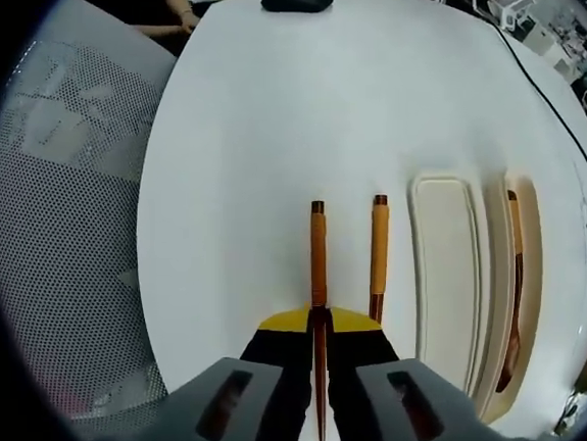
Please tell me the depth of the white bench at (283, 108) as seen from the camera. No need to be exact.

15 centimeters

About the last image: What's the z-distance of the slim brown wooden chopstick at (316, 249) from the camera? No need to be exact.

13 centimeters

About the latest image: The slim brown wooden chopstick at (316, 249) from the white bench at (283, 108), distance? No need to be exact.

11 centimeters

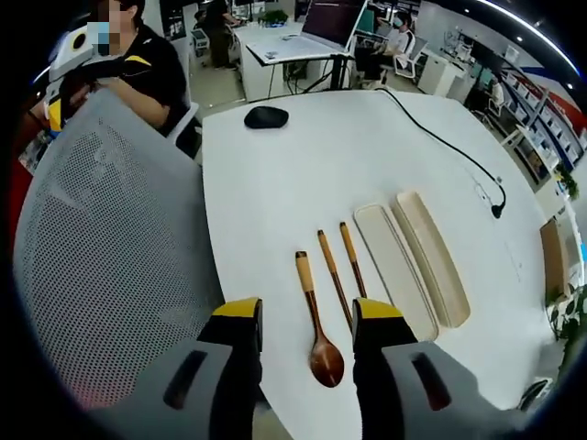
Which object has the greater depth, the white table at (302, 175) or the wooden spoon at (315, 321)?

the white table

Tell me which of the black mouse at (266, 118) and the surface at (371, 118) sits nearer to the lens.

the black mouse at (266, 118)

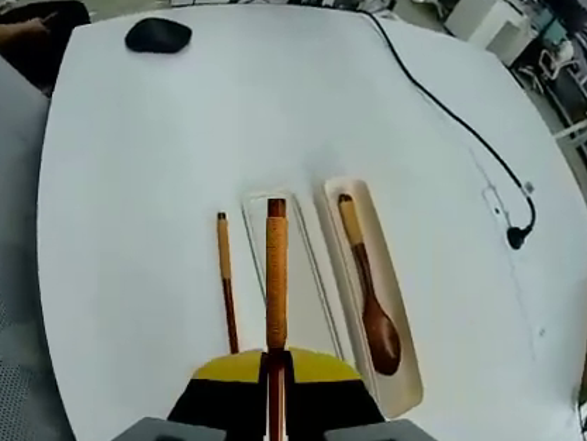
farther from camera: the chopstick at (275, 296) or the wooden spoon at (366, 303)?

the wooden spoon

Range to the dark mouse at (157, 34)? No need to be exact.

32 centimeters

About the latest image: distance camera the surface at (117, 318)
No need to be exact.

21 centimeters

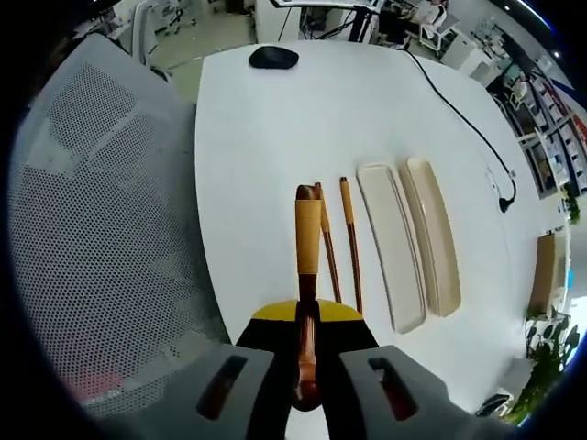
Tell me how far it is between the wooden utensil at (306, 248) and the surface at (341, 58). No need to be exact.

44 centimeters

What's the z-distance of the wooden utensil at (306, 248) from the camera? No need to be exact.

12 centimeters

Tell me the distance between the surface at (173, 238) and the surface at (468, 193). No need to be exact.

50 centimeters

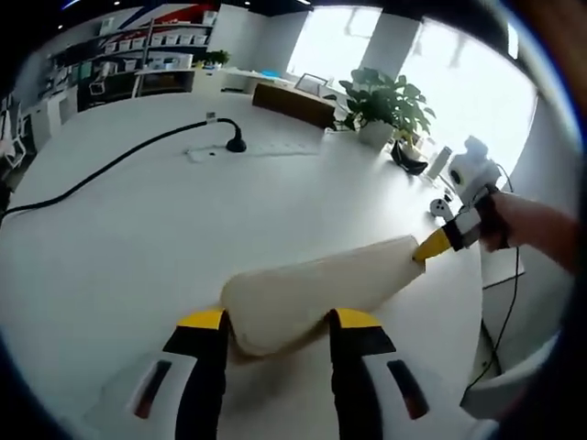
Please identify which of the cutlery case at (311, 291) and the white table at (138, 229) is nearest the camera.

the cutlery case

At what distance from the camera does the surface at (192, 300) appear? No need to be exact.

14 centimeters

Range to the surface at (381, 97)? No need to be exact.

58 centimeters

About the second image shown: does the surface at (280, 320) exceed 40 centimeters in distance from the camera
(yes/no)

no

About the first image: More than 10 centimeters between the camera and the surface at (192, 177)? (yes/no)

yes

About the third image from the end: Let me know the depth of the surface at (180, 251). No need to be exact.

25 centimeters

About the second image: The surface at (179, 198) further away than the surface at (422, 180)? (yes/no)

no

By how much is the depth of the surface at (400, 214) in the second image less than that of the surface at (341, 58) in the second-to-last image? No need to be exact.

5 centimeters

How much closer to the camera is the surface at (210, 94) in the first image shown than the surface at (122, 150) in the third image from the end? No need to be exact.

11 centimeters

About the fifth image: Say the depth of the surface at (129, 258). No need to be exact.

14 centimeters

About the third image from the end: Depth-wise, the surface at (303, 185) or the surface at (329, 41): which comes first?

the surface at (303, 185)

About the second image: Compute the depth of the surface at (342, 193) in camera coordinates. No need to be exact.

31 centimeters

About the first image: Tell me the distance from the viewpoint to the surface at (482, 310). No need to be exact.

11 centimeters

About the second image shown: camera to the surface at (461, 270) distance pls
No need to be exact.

25 centimeters

